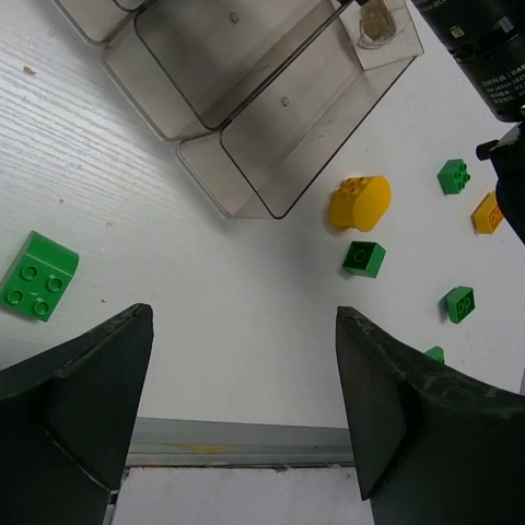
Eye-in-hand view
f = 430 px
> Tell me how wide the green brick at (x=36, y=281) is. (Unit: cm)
That'd be about 3.2 centimeters.
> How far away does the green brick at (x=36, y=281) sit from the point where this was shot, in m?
It's 0.257 meters away.
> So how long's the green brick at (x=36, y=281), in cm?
Looks like 4.7 centimeters.
